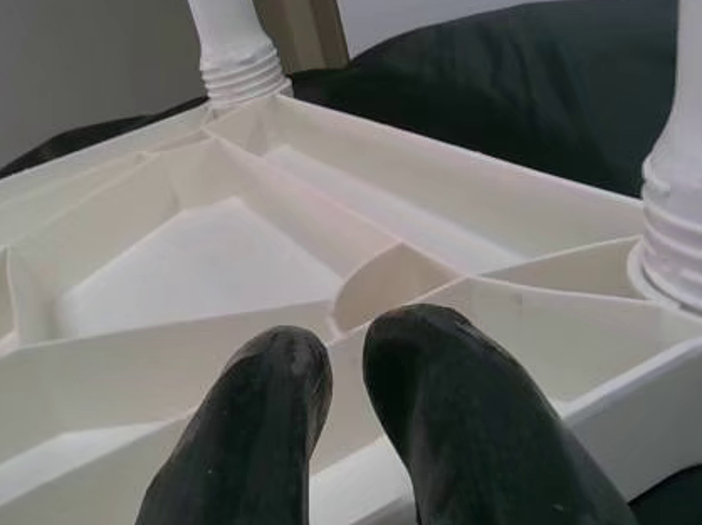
Q1. Looking at this photo, is point (556, 312) farther from the camera than point (450, 237)? Answer yes or no.
A1. No.

Q2. Need the farther of point (392, 418) and point (219, 113) from the camera.
A2. point (219, 113)

Q3. depth from camera for point (336, 181)
Answer in m. Digits only.
A3. 0.320

